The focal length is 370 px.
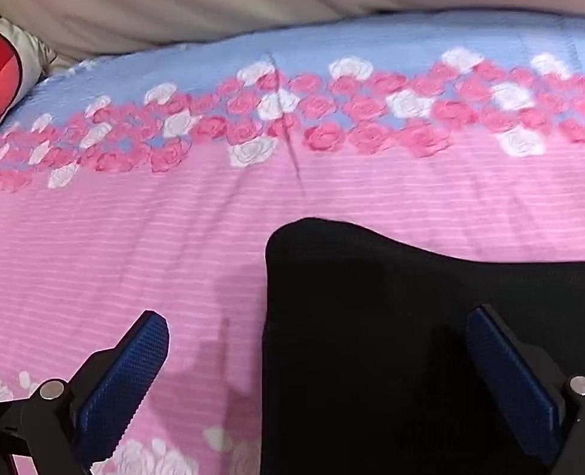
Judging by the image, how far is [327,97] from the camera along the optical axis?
0.278 m

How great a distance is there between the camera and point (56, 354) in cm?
19.0

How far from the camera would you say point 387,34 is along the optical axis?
0.317m

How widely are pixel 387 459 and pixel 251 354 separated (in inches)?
3.28

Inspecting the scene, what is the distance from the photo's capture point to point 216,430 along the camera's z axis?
153mm

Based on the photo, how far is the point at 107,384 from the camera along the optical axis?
0.077 metres

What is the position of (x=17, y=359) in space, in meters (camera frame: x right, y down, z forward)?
(-0.191, 0.089, 0.192)

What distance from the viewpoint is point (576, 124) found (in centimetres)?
21.1

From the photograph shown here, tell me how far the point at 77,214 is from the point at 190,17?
0.249 meters

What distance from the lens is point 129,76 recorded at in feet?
1.251

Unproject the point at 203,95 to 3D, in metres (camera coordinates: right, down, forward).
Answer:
(-0.085, -0.131, 0.318)

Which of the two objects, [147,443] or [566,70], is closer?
[147,443]

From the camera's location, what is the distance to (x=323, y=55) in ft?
1.040

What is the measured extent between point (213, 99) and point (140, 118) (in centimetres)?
7.8

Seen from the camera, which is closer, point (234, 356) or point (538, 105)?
point (234, 356)

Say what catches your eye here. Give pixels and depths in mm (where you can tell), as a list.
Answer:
- pink bed cover [126,227]: 239 mm
- black pants [406,281]

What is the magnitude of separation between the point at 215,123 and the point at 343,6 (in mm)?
186
